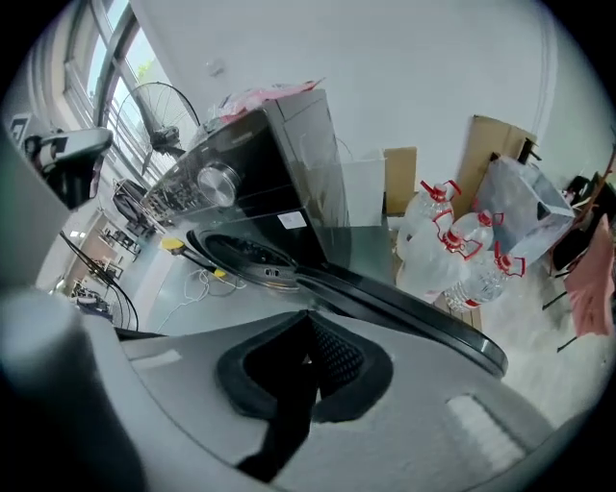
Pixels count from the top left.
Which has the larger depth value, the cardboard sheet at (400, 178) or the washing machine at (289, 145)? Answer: The cardboard sheet
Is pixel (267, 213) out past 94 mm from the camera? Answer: Yes
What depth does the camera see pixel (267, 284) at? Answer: 659 mm
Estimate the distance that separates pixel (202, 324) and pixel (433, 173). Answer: 1973 mm
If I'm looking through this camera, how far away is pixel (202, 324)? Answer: 917 mm
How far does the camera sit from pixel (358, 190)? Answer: 768 mm
